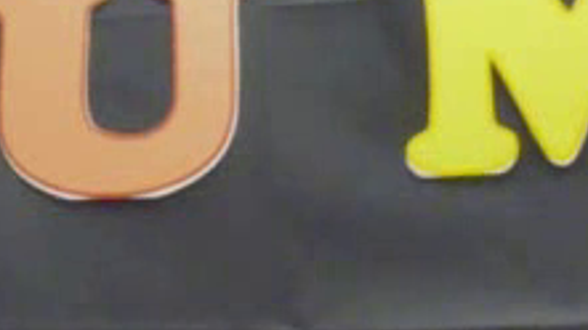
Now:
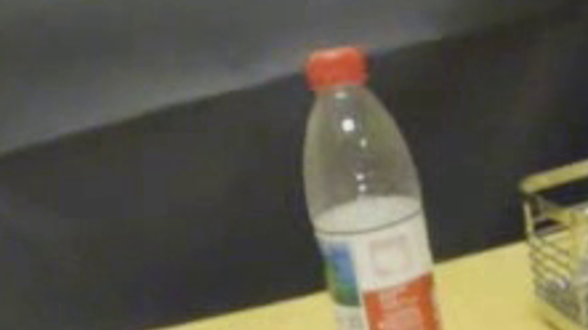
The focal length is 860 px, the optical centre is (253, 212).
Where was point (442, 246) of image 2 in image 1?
out of view
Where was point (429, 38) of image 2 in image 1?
out of view
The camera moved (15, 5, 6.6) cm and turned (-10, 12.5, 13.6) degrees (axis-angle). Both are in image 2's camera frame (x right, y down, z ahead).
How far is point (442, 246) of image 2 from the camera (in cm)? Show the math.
In image 1: out of view, so can't triangulate
Depth ≈ 84.3 cm
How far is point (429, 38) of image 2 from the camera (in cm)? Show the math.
In image 1: out of view, so can't triangulate
Depth ≈ 79.8 cm
